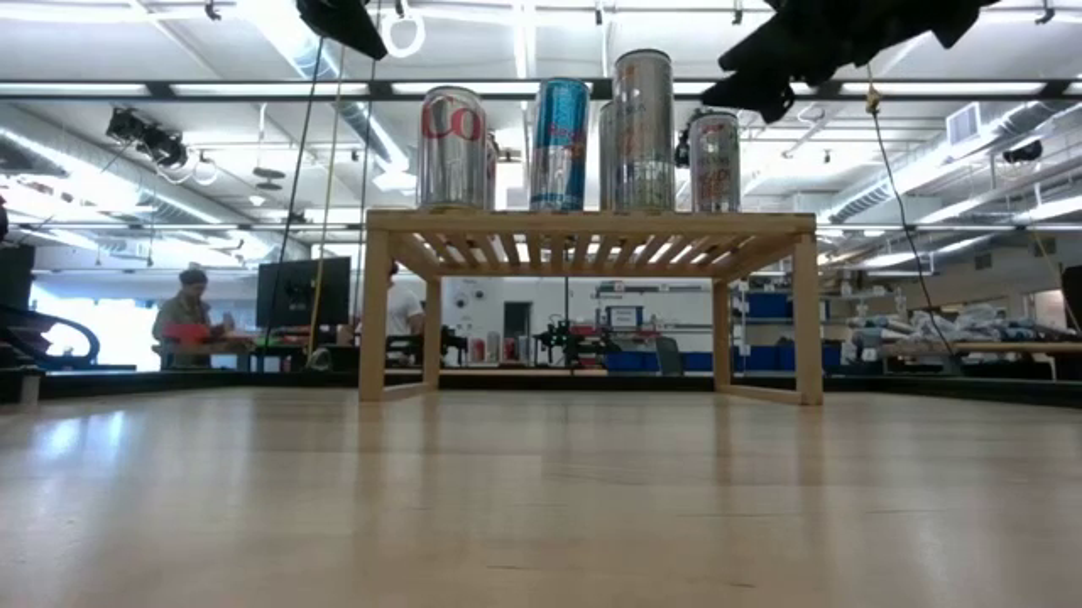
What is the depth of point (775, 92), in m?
0.490
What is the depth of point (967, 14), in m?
0.438
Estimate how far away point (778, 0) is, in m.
0.480
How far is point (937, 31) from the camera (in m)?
0.469
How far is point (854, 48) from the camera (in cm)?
43.2
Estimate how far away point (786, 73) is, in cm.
49.4
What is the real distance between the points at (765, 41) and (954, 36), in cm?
17.9
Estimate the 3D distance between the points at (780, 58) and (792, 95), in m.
0.111
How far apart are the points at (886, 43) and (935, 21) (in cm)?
4.6
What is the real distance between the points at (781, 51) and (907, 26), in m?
0.123
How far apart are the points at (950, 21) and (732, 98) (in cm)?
18.0
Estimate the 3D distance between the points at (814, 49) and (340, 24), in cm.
35.2
